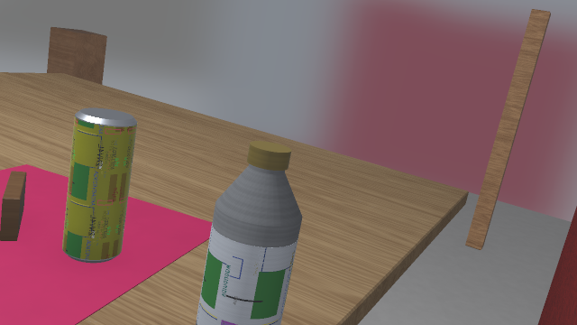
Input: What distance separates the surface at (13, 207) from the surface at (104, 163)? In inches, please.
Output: 4.1
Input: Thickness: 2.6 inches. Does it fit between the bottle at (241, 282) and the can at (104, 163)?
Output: Yep
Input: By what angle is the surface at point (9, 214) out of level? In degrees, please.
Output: 90
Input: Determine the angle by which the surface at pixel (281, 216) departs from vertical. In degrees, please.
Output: 32
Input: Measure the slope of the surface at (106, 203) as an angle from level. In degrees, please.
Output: 90
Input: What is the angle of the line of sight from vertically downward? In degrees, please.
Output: 76
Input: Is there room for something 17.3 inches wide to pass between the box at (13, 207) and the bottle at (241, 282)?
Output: Nope
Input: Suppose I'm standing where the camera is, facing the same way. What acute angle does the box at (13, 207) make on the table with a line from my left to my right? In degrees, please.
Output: 69
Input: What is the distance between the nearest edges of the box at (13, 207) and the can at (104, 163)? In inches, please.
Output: 1.7
